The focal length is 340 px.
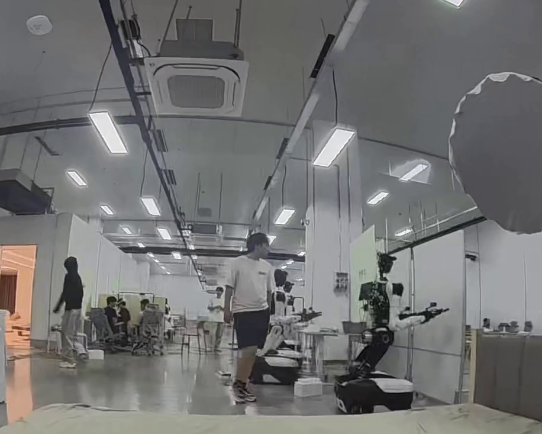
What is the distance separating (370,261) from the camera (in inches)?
169.87

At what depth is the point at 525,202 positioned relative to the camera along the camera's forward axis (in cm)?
144.1

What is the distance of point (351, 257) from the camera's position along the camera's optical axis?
519.5cm

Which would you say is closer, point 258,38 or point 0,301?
point 258,38

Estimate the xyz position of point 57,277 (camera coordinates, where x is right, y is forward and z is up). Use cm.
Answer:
(-473.0, 639.9, -108.9)

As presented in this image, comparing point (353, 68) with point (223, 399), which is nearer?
point (223, 399)

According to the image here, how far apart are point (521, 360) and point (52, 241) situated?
26.917 ft

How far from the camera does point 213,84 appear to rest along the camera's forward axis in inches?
139.47

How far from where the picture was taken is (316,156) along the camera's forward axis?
18.026 feet

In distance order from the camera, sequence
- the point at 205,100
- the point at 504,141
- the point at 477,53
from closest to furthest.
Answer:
the point at 504,141 → the point at 205,100 → the point at 477,53

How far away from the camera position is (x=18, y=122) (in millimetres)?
6097

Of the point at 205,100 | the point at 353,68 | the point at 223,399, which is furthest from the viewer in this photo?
the point at 353,68

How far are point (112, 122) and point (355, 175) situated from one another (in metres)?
5.107

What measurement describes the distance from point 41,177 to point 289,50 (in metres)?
7.012

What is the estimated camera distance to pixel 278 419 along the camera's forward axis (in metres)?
1.124

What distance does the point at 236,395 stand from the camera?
330.2 cm

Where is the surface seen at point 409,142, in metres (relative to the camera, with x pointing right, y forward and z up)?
(3.341, 7.888, 1.960)

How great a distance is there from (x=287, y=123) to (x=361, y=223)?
277.5 cm

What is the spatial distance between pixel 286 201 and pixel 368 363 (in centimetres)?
612.0

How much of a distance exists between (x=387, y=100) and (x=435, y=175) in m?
3.481

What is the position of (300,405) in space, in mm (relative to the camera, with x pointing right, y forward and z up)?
(323, 3003, -1876)

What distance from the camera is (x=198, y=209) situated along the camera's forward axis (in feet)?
32.289

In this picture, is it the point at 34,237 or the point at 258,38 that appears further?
the point at 34,237
